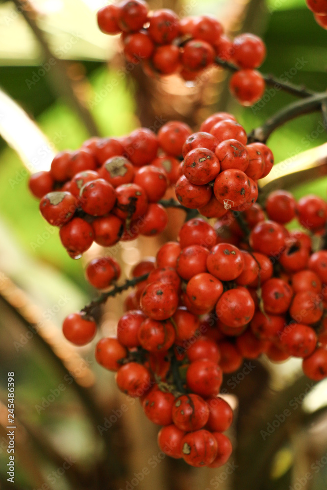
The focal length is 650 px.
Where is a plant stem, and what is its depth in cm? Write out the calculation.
Pixel: (272, 81)
Edges: (214, 60), (314, 94)
Size in the image = √((314 - 214)² + (94 - 60)²) = 106 px
True size ≈ 4.0 cm
Distance = focal length · true size / size in the image = 650 · 4.0 / 106 = 24.5 cm
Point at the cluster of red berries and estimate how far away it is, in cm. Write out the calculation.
Pixel: (111, 187)
Edges: (48, 221), (190, 133)
Size in the image = √((190 - 48)² + (221 - 133)²) = 167 px
True size ≈ 5.7 cm
Distance = focal length · true size / size in the image = 650 · 5.7 / 167 = 22.2 cm
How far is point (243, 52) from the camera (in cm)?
25.3
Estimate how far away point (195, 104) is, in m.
0.369
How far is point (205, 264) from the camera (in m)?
0.203
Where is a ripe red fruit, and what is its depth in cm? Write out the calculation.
Pixel: (76, 236)
Edges: (74, 258), (78, 217)
Size in the image = √((78 - 74)² + (258 - 217)²) = 41 px
True size ≈ 1.3 cm
Distance = focal length · true size / size in the image = 650 · 1.3 / 41 = 20.6 cm
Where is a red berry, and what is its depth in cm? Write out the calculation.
Pixel: (58, 208)
Edges: (41, 213), (75, 202)
Size in the image = √((75 - 41)² + (213 - 202)²) = 36 px
True size ≈ 1.1 cm
Distance = focal length · true size / size in the image = 650 · 1.1 / 36 = 19.9 cm
